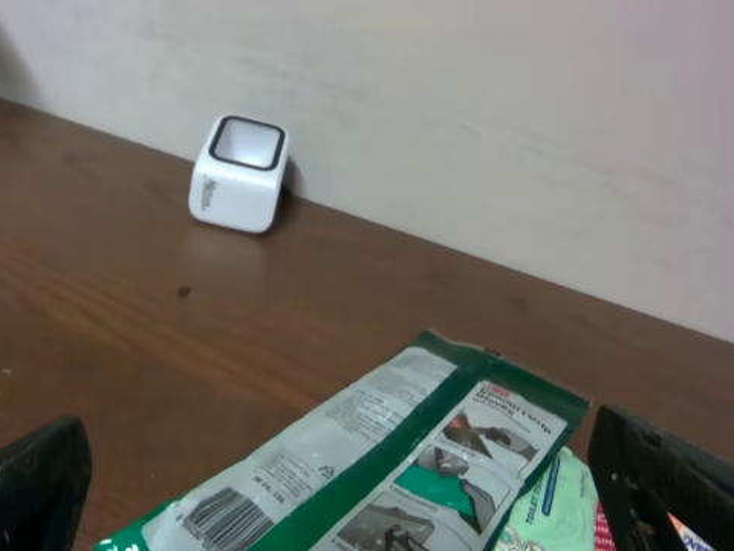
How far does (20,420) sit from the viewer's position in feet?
0.857

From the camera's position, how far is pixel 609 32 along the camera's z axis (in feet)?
1.605

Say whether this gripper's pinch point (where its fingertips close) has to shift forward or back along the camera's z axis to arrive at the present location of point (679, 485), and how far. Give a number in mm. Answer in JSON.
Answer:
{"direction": "back", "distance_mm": 22}

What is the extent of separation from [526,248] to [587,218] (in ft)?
0.242

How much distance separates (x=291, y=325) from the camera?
402 mm

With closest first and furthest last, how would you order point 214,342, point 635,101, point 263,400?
point 263,400 → point 214,342 → point 635,101

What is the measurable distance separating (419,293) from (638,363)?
0.226 metres

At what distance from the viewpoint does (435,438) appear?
0.986ft

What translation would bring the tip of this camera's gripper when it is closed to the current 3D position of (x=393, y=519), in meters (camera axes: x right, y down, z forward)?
(0.020, 0.084, 0.147)

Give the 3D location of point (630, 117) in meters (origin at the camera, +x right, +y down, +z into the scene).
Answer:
(0.266, -0.161, 0.519)

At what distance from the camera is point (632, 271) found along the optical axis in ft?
1.949

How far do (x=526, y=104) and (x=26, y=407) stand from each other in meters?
0.515

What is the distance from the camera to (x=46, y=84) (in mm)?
634

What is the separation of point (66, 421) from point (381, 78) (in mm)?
527

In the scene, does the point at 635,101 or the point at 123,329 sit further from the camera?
the point at 635,101

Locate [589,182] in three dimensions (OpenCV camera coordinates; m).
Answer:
(0.241, -0.101, 0.557)

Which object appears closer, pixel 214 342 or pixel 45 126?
pixel 214 342

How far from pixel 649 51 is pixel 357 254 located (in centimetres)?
34.3

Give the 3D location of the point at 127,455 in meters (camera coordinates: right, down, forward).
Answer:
(-0.132, 0.099, 0.263)

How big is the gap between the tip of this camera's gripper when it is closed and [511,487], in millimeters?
211

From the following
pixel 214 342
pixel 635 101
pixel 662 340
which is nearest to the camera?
pixel 214 342

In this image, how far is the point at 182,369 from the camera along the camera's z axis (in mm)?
327

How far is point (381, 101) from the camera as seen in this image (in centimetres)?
56.0

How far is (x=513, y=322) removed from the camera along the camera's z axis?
0.511 meters

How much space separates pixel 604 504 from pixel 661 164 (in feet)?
1.769

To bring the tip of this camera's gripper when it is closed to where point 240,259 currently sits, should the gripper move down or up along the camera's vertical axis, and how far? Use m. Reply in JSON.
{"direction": "up", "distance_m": 0.050}

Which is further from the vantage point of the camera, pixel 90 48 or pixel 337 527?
pixel 90 48
